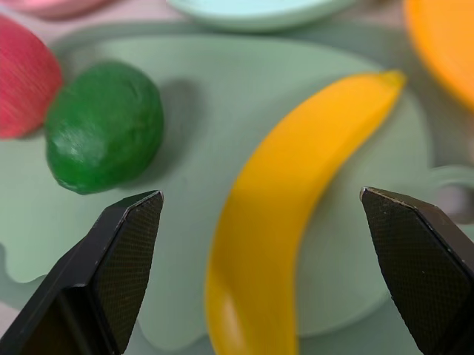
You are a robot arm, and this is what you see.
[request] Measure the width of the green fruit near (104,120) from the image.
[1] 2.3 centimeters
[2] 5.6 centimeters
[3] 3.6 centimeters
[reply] [2]
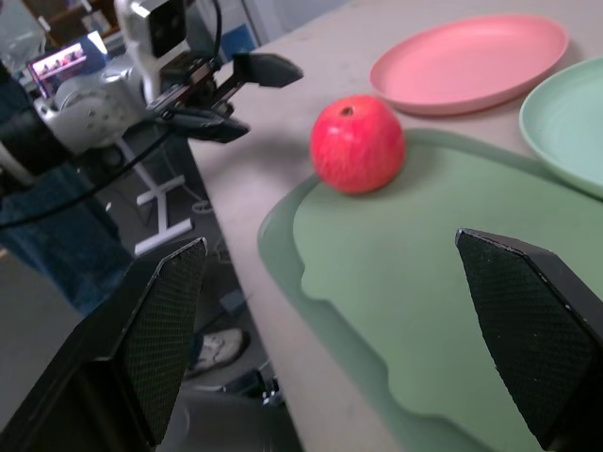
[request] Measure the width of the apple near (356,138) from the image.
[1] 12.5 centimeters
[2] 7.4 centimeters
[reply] [2]
